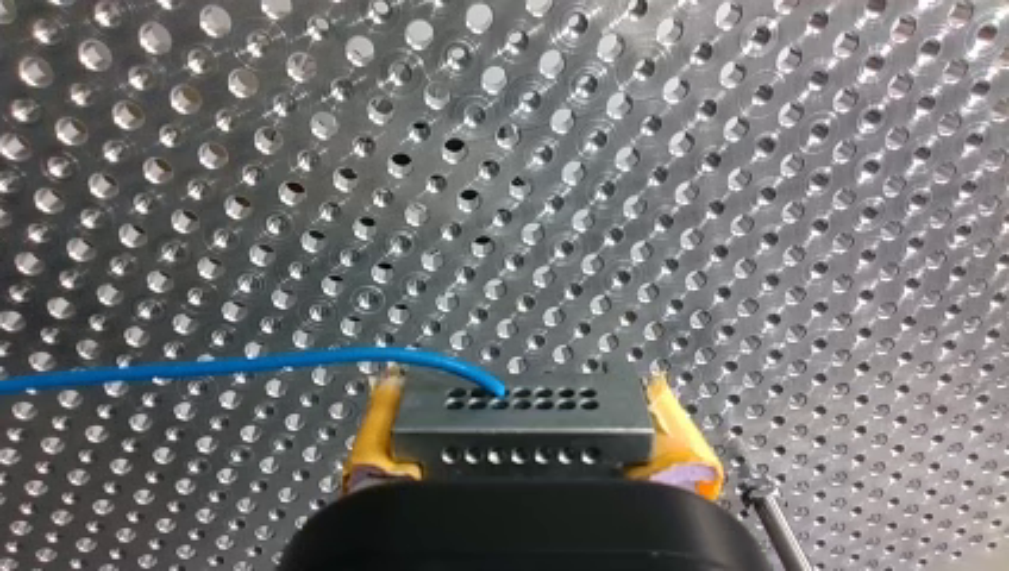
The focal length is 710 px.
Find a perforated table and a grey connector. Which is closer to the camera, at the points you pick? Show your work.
Perforated table: at (715, 179), depth ≈ 27.0 cm
Grey connector: at (524, 434), depth ≈ 11.1 cm
Compare the depths: 11.1 < 27.0
Closer to the camera: grey connector
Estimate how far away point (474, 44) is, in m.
0.24
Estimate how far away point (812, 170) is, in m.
0.27
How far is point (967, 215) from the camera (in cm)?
28.9
